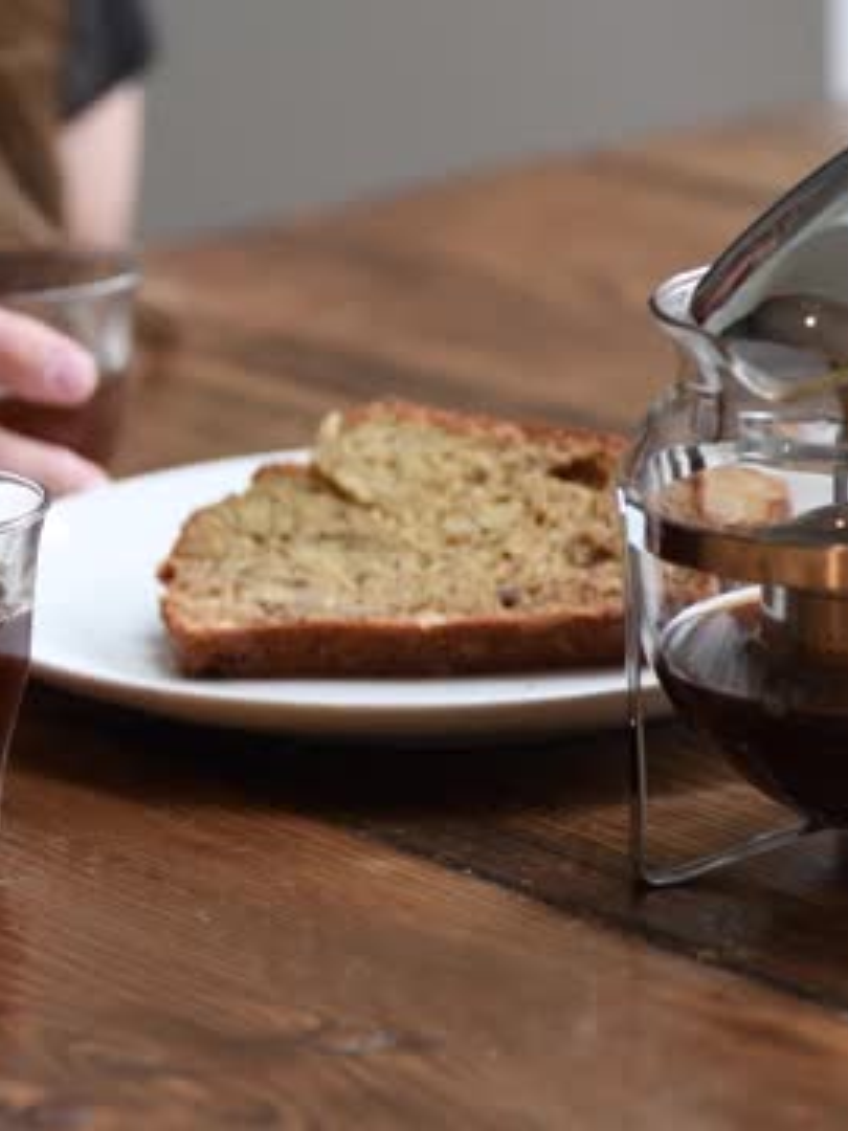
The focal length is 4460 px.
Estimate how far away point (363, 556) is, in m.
1.07
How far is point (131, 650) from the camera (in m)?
1.01
